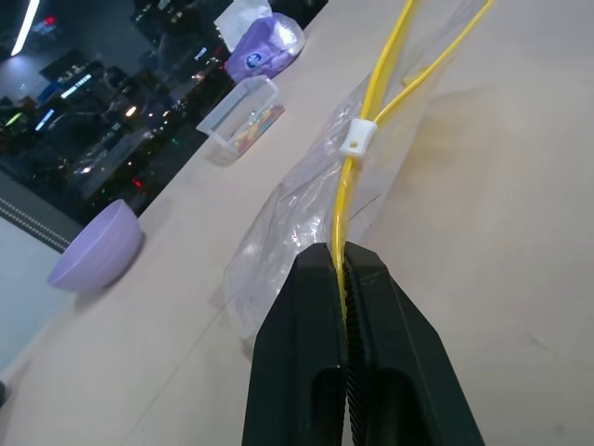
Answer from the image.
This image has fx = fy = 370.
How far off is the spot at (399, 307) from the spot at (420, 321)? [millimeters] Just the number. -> 5
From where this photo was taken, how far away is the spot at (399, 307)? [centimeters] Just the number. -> 6.9
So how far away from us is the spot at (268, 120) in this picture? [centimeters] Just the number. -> 42.4
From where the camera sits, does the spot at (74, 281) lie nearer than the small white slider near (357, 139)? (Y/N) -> N
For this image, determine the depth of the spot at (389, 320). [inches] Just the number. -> 2.6
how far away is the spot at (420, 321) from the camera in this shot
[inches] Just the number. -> 2.7
